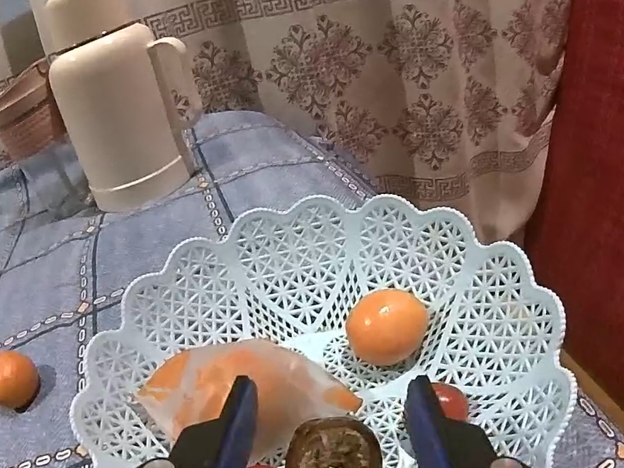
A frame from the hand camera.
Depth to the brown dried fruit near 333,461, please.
Its depth is about 16.3 centimeters.

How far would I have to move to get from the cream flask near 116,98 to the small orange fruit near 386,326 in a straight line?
It comes to 34.0 centimeters.

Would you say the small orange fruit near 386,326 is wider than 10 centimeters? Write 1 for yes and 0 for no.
0

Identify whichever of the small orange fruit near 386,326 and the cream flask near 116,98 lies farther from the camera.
The cream flask is more distant.

